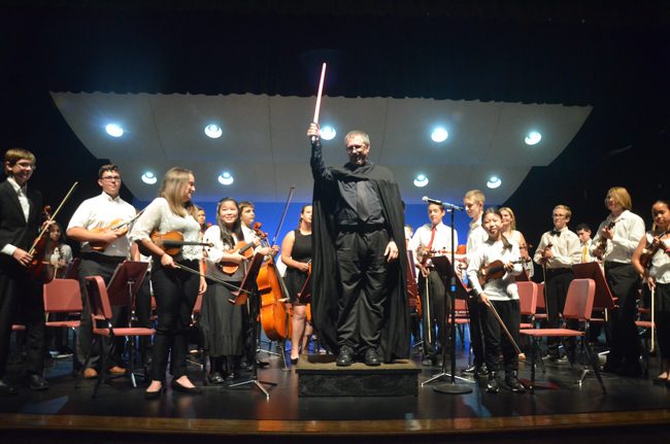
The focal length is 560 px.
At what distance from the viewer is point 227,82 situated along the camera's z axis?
7.18 meters

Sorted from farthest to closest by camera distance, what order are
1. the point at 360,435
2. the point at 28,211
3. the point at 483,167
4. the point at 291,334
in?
the point at 483,167 > the point at 291,334 > the point at 28,211 > the point at 360,435

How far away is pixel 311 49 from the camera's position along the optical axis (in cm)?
689

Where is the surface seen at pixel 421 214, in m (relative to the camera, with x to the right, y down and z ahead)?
(1.50, -0.13, 9.69)

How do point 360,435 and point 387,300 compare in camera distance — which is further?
point 387,300

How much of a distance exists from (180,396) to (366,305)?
1.42 meters

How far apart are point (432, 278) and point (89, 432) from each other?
11.6ft

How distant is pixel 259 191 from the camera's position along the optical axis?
9.05 m

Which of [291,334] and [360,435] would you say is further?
[291,334]

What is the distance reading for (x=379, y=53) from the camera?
7070mm

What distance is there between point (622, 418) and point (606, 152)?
5.99 meters

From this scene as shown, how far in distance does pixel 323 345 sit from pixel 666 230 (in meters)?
2.84

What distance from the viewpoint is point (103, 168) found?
4.71m

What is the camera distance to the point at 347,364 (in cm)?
381

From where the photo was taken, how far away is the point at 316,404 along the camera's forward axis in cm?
353

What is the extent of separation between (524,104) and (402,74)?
211cm

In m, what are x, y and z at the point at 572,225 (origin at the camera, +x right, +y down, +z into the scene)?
(3.85, 0.05, 9.02)

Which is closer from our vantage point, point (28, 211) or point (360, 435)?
point (360, 435)

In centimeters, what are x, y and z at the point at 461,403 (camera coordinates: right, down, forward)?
(82, 119, 364)

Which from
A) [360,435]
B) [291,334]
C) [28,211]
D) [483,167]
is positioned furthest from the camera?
[483,167]

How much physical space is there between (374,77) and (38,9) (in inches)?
156

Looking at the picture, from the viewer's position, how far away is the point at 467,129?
8250 mm

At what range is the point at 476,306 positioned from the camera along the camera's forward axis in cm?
441
